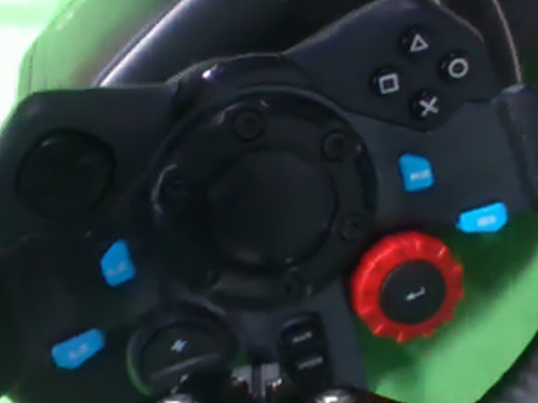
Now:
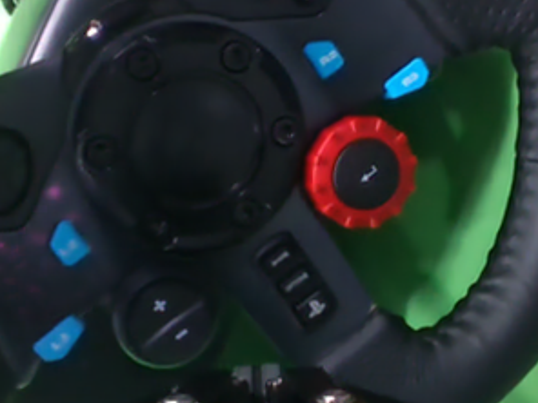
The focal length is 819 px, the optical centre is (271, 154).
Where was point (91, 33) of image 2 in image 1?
[207, 74]
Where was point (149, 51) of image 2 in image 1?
[259, 114]
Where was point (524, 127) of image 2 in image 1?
out of view
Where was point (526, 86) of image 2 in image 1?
out of view
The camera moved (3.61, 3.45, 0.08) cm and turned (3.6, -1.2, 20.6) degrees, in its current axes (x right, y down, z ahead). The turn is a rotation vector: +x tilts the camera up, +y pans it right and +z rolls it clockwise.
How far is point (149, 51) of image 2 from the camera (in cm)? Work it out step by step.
Match in image 1: (259, 114)
Lens distortion: small
Corrected for the turn = (259, 114) rotated by (-3.6, 1.2, -20.6) degrees = (272, 168)
Shift in x = 272 - 149 = 123 px
Pixels from centre = 272 - 271 = 1 px
Depth = (focal length × move right - pixels from centre × move ahead) / shift = (819 × 3.61 - 1 × 0.08) / 123 = (2956.59 - 0.08) / 123 = 2956.51 / 123 = 24.0 cm
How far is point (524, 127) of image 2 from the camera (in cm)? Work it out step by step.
Match in image 1: out of view, so can't triangulate
Depth by eye ≈ 27.0 cm
